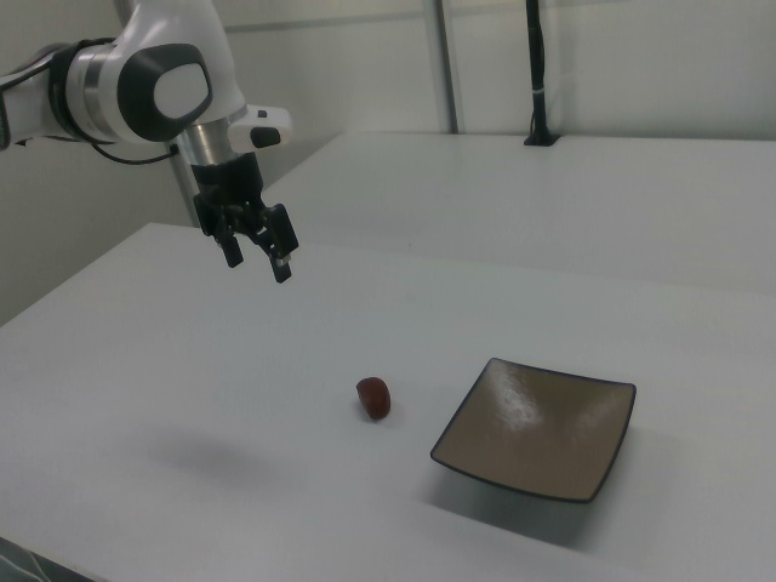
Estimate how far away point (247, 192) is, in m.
0.855
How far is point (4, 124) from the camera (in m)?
0.693
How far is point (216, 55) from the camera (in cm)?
77.0
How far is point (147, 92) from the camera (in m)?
0.692
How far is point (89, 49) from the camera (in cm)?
73.1
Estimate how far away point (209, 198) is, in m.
0.855
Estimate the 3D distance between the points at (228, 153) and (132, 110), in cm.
13.9
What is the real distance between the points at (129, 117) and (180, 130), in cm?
5.8
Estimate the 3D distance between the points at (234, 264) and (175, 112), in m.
0.288
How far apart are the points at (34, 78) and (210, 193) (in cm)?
21.3
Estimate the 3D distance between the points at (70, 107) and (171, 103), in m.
0.101
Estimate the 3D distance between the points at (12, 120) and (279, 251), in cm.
30.7
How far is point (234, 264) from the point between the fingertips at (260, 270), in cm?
4.4
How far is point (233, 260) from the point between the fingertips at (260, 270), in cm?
4.5
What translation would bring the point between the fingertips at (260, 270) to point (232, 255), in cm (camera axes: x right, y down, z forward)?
-3.9, -2.1, 1.5
